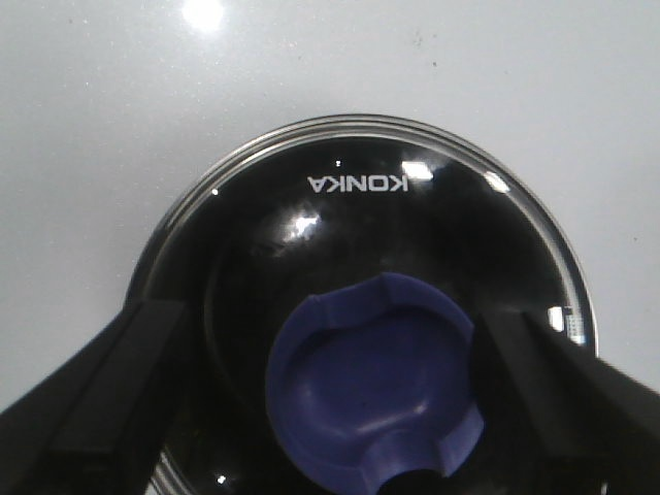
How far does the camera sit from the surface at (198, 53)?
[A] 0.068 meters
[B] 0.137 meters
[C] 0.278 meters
C

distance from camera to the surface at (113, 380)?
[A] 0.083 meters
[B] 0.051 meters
A

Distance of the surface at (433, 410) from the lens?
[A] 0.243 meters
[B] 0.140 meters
B

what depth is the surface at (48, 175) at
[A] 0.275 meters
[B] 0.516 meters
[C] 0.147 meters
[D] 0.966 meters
A

